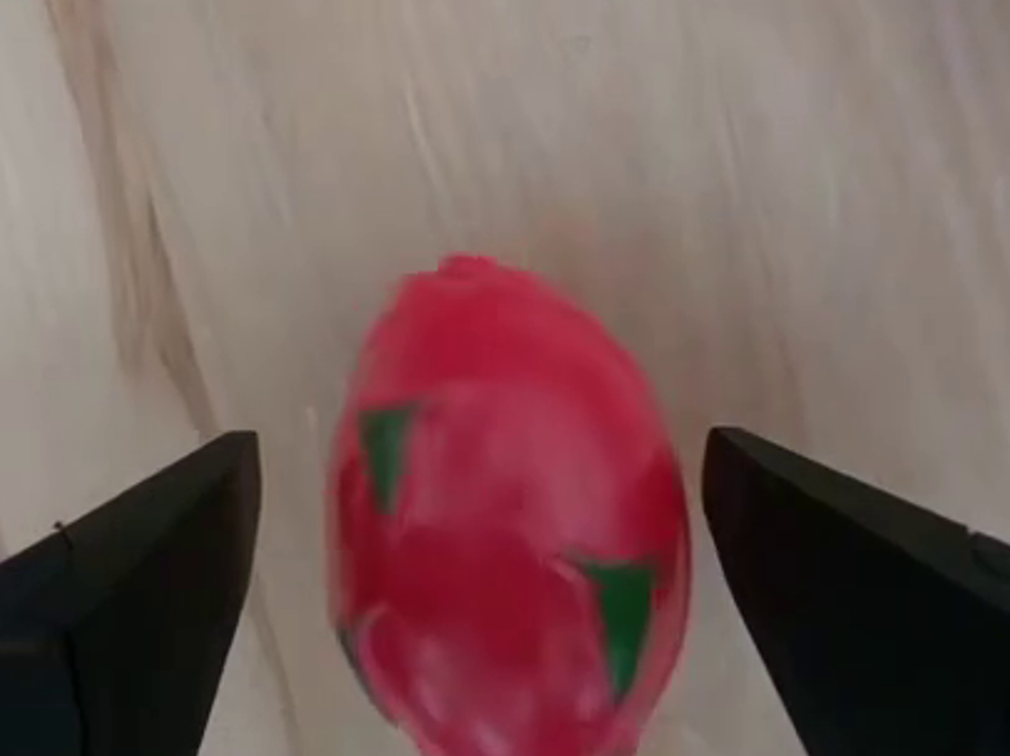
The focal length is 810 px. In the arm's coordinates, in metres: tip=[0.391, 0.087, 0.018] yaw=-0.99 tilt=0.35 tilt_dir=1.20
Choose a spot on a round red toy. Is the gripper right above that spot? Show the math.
Round red toy: at (511, 540)
Spot straight below the gripper: (479, 461)
Error right in the image ≈ 0.006 m
Error up in the image ≈ -0.004 m
Image right, in the arm's axes = (cos(yaw), sin(yaw)) = (cos(-0.99), sin(-0.99)) = (0.549, -0.836)
Image up, in the arm's axes = (-sin(yaw), cos(yaw)) = (0.836, 0.549)
Move = error right × image right + error up × image up = 0.006 × (0.549, -0.836) + (-0.004) × (0.836, 0.549) = (0.000, -0.007) m
Target = tip + move = (0.391, 0.087) + (0.000, -0.007) = (0.391, 0.080) m
Length of the move = √(0.000² + (-0.007)²) = 0.007 m
Lined up (within 0.02 m)? 0.007 < 0.02, so yes
